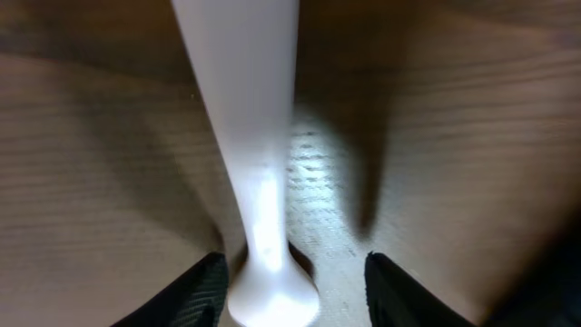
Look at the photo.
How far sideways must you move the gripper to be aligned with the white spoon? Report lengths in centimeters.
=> Left by 0.9 cm.
